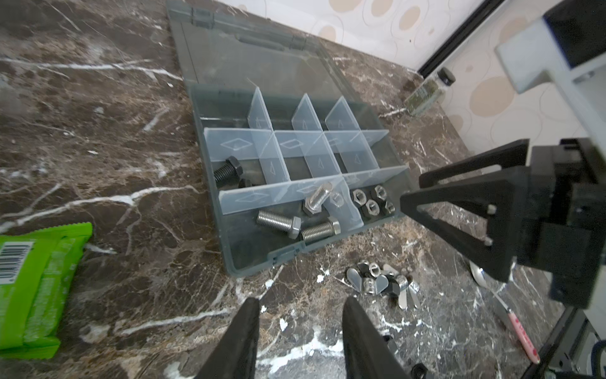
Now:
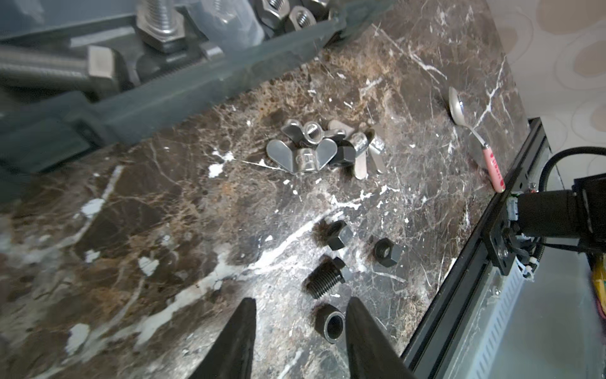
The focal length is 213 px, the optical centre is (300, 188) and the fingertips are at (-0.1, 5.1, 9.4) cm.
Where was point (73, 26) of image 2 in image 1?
[282, 203]
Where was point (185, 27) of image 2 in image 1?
[321, 207]
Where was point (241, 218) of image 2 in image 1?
[329, 312]
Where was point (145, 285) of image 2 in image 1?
[280, 335]
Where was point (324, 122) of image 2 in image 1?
[380, 263]
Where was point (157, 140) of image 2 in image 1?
[298, 256]
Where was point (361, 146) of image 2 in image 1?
[403, 285]
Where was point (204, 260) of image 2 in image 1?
[307, 332]
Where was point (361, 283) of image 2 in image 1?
out of view
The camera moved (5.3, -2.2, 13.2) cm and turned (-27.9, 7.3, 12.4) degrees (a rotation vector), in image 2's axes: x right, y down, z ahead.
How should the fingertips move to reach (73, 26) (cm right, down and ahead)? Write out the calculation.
Match in image 1: (282, 203)
Lens distortion: small
Without the rotation = (282, 203) rotated by (27.9, -7.3, -12.4) degrees = (243, 101)
Shift in x = 243 - 73 = 170 px
Pixels from centre = 243 - 300 = -57 px
Depth = (focal length * move right - pixels from centre * move ahead) / shift = (213 * 5.3 - (-57) * 13.2) / 170 = (1128.9 - (-752.4)) / 170 = 1881.3 / 170 = 11.1 cm
Right of the camera ≈ -11.9 cm
Down from the camera ≈ -8.0 cm
Offset = (right, down, depth) - fingertips = (-11.9, -8.0, 11.1) - (-0.1, 5.1, 9.4) = (-11.8, -13.1, 1.7) cm
Between the fingers? no
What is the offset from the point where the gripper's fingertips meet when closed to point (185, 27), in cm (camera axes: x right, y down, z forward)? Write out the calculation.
Match in image 1: (321, 207)
Lens distortion: small
Without the rotation = (321, 207) rotated by (27.9, -7.3, -12.4) degrees = (286, 97)
Shift in x = 286 - 185 = 101 px
Pixels from centre = 286 - 300 = -14 px
Depth = (focal length * move right - pixels from centre * move ahead) / shift = (213 * 5.3 - (-14) * 13.2) / 101 = (1128.9 - (-184.8)) / 101 = 1313.7 / 101 = 13.0 cm
Right of the camera ≈ -7.0 cm
Down from the camera ≈ -9.2 cm
Offset = (right, down, depth) - fingertips = (-7.0, -9.2, 13.0) - (-0.1, 5.1, 9.4) = (-6.9, -14.3, 3.6) cm
Between the fingers? no
